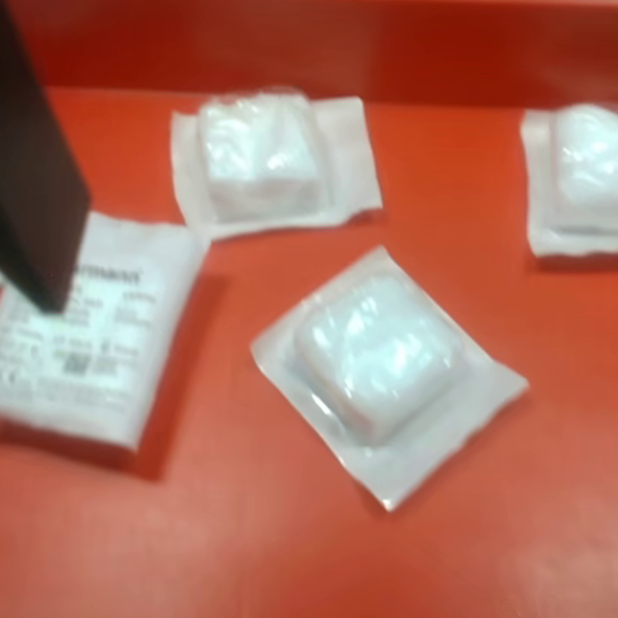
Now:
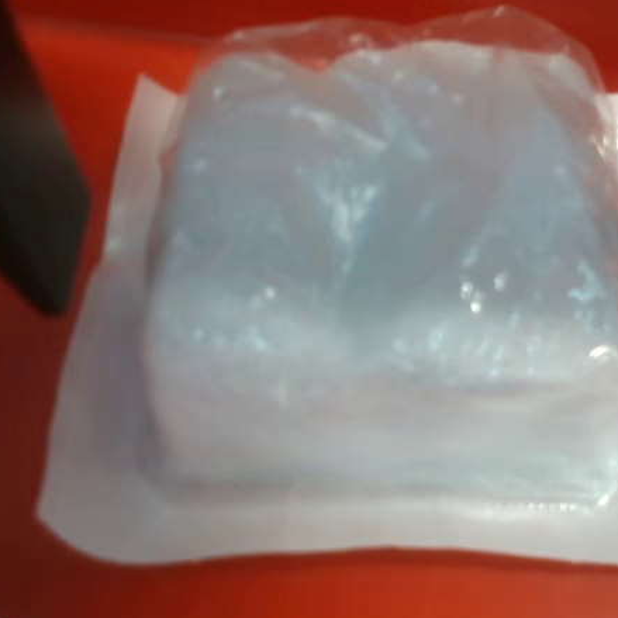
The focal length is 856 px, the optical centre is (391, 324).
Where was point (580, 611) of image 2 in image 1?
[319, 236]
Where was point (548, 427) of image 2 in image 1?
[303, 191]
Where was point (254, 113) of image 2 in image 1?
[219, 123]
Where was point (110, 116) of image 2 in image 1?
[161, 125]
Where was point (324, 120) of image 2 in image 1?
[237, 123]
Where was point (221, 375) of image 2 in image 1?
[225, 186]
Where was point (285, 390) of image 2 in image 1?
[240, 188]
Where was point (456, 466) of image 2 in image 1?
[284, 204]
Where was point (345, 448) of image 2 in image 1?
[256, 203]
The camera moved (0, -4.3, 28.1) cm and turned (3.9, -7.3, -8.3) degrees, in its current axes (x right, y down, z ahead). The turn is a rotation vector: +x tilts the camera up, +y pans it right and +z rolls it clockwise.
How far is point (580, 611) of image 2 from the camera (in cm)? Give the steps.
Match in image 1: (319, 236)
Lens distortion: small
Corrected for the turn = (319, 236) rotated by (-3.9, 7.3, 8.3) degrees = (437, 293)
Parallax in y = 293 - 611 = -318 px
Pixels from centre = 293 - 324 = -31 px
Depth = (focal length * move down - pixels from centre * move ahead) / parallax = (856 * (-4.3) - (-31) * 28.1) / (-318) = (-3680.8 - (-871.1)) / (-318) = -2809.7 / (-318) = 8.8 cm
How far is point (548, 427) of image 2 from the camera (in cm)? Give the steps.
Match in image 1: (303, 191)
Lens distortion: small
Corrected for the turn = (303, 191) rotated by (-3.9, 7.3, 8.3) degrees = (428, 247)
Parallax in y = 247 - 427 = -180 px
Pixels from centre = 247 - 324 = -77 px
Depth = (focal length * move down - pixels from centre * move ahead) / parallax = (856 * (-4.3) - (-77) * 28.1) / (-180) = (-3680.8 - (-2163.7)) / (-180) = -1517.1 / (-180) = 8.4 cm
